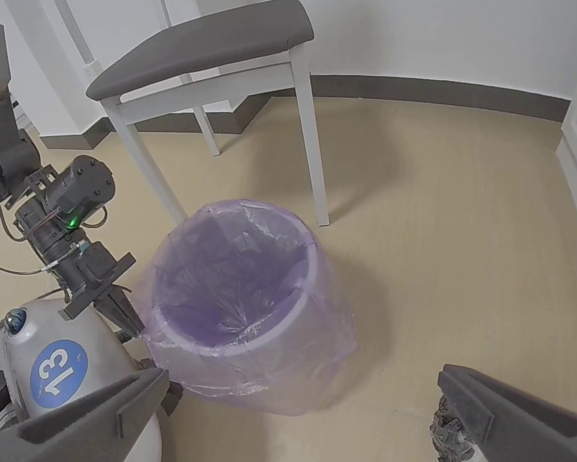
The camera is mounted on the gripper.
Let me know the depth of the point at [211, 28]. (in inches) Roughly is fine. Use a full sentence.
From the look of it, the point at [211, 28] is 19 inches from the camera.

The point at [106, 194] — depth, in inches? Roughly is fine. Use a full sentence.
Relative to the camera, the point at [106, 194] sits at a depth of 11 inches.

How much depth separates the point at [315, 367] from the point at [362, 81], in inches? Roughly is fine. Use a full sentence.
With the point at [315, 367] set to zero depth, the point at [362, 81] sits at 26 inches.

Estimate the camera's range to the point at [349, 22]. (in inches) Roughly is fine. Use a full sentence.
The point at [349, 22] lies at roughly 34 inches from the camera.

